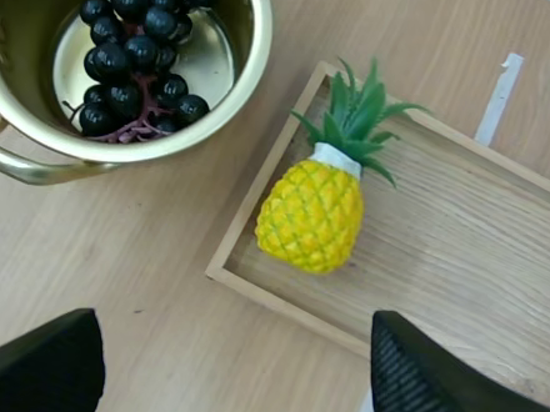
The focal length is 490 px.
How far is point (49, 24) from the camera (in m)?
0.317
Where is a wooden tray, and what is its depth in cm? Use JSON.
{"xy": [519, 274], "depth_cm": 32.8}
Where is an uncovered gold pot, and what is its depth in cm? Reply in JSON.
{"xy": [28, 43], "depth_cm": 30.1}
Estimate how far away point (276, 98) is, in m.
0.345
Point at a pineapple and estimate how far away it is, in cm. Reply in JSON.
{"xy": [310, 212], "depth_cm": 26.3}
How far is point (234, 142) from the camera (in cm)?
33.5
